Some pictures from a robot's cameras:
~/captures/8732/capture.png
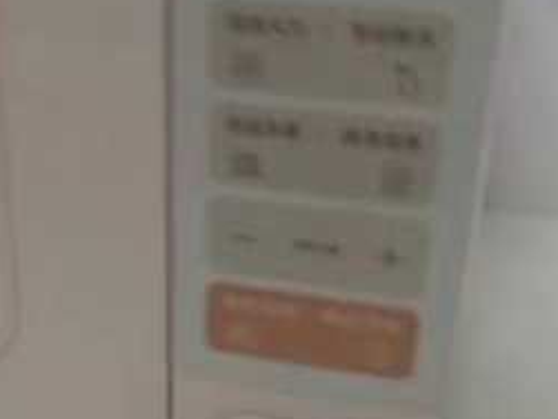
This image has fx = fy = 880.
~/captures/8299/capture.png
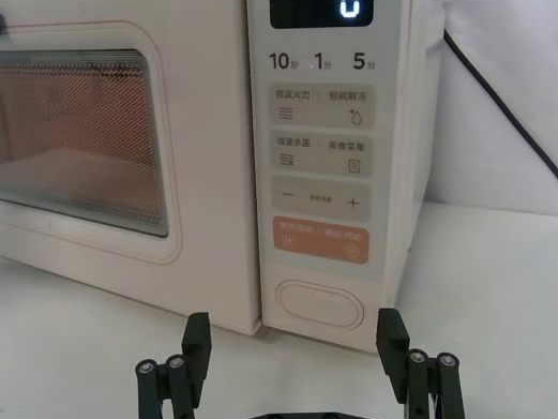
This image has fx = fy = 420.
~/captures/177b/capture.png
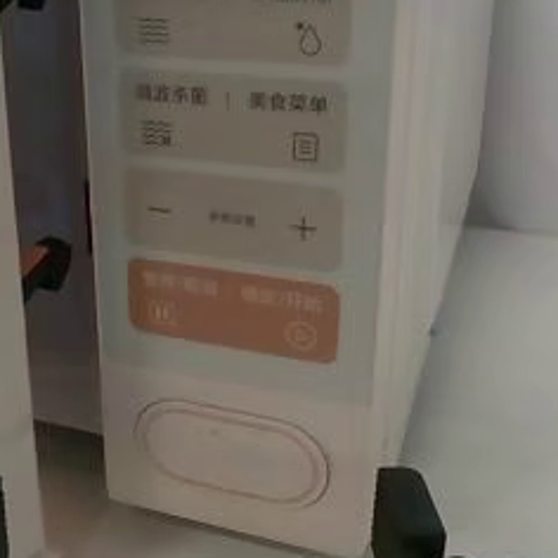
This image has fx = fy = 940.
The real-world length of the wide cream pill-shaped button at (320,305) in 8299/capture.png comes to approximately 0.056 m.
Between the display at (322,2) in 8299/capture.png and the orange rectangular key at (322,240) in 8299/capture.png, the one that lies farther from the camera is the orange rectangular key.
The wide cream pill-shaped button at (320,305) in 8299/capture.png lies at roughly 0.265 m from the camera.
